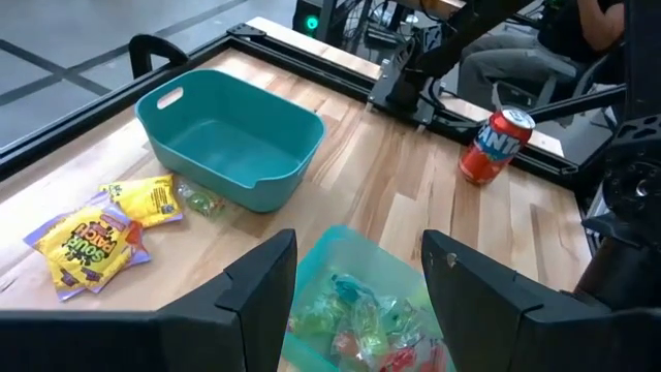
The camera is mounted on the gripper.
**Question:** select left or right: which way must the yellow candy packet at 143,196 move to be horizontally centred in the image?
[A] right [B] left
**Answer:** [A] right

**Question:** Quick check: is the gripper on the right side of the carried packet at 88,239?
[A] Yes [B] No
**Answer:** [A] Yes

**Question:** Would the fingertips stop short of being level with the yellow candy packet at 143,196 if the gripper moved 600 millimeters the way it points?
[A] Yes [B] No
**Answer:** [B] No

